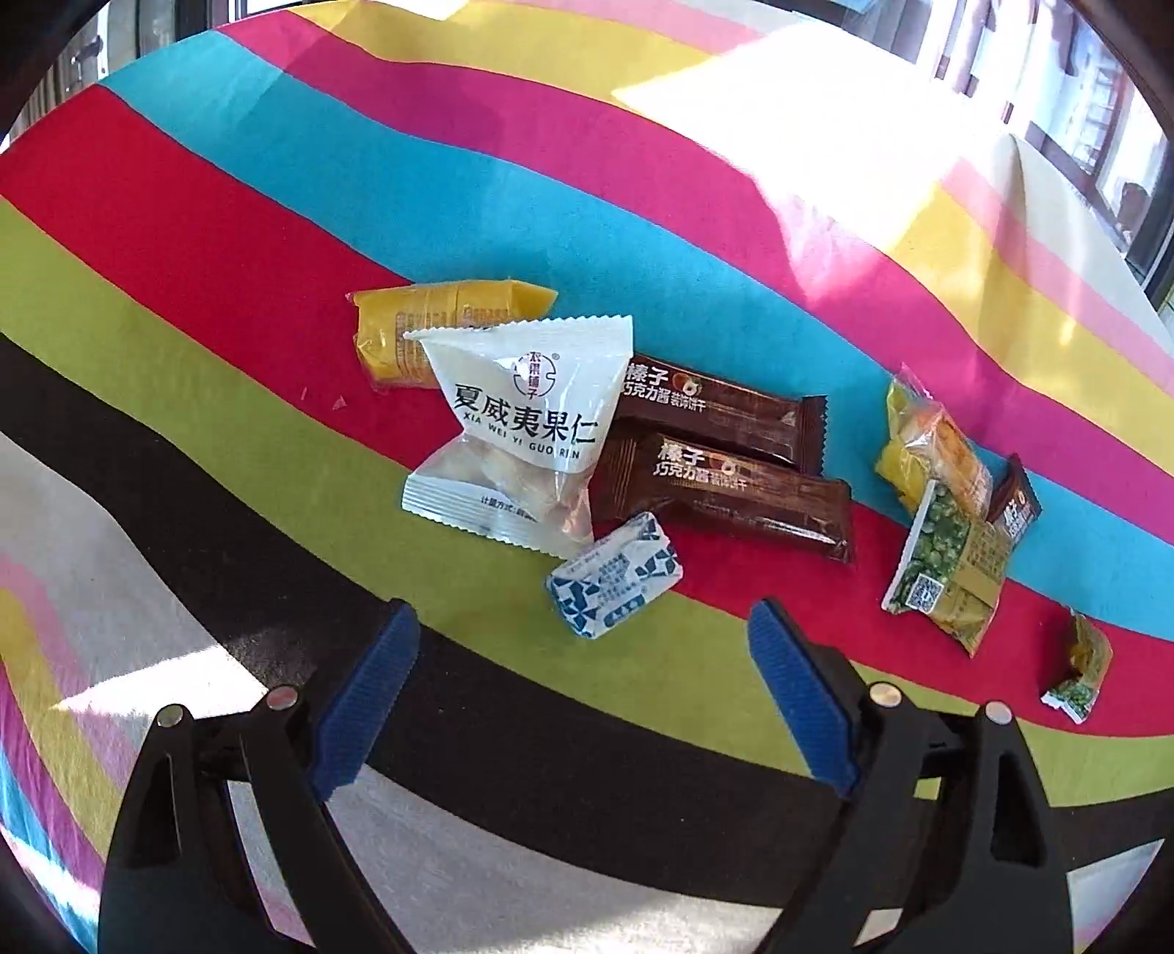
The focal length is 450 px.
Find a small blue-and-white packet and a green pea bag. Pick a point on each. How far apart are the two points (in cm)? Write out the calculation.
Small blue-and-white packet: at (613, 574), depth: about 11.8 cm
Green pea bag: at (951, 569), depth: about 12.0 cm
Gap in the image plane: about 12.3 cm
Depth gap = 12.0 - 11.8 = 0.2 cm
Total distance = sqrt(gap in the image plane^2 + depth gap^2) = sqrt(12.3^2 + 0.2^2) = 12.3 cm
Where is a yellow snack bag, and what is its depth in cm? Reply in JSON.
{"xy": [929, 448], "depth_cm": 13.5}
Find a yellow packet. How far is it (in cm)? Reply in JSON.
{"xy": [401, 326], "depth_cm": 12.5}
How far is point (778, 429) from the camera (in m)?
0.153
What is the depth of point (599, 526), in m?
0.137
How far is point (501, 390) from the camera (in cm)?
11.8
